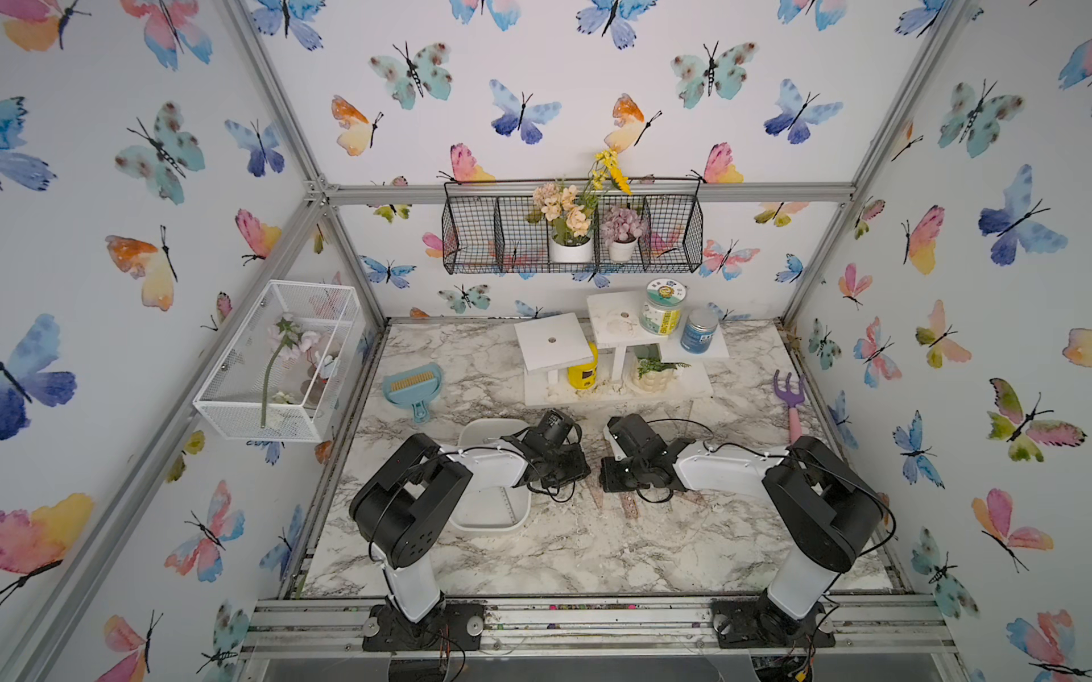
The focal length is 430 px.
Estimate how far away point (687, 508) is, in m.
0.896
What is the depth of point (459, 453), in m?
0.546
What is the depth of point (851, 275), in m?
1.006
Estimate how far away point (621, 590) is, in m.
0.798
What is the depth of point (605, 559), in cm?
83.3
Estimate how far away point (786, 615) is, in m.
0.638
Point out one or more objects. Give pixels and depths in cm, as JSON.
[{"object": "clear triangle ruler", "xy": [680, 416], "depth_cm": 104.1}, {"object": "cream bubble plant pot", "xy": [653, 375], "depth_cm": 100.2}, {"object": "sunflower seed jar", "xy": [661, 316], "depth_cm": 84.5}, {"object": "teal dustpan brush", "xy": [413, 387], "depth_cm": 107.3}, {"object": "blue lidded jar", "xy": [700, 324], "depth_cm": 89.4}, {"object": "yellow can", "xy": [582, 377], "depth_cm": 102.1}]
